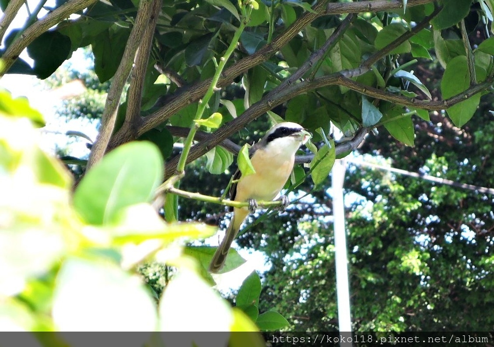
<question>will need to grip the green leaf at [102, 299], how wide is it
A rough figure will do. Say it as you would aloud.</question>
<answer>fifty-seven millimetres</answer>
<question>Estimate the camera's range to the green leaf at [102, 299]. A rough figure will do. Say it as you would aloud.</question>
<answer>five hundred one millimetres</answer>
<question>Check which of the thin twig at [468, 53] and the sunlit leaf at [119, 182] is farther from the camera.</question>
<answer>the thin twig</answer>
